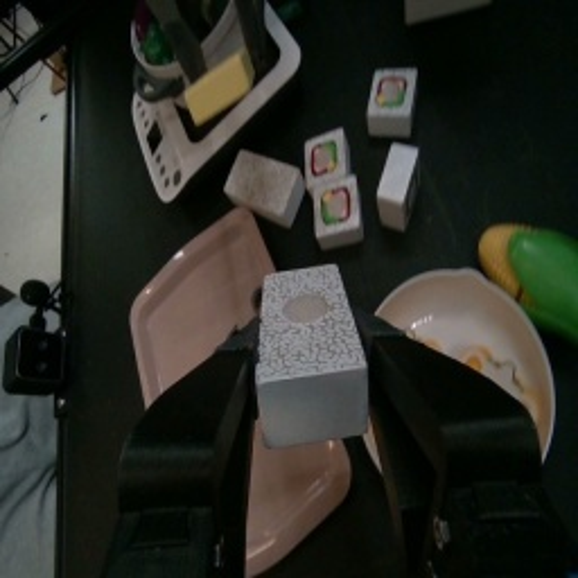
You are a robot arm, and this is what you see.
the pink tray at [186, 305] range from camera: 34 cm
pixel [159, 346] camera depth: 33 cm
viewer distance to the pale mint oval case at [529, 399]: no pale mint oval case in view
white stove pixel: white stove not visible
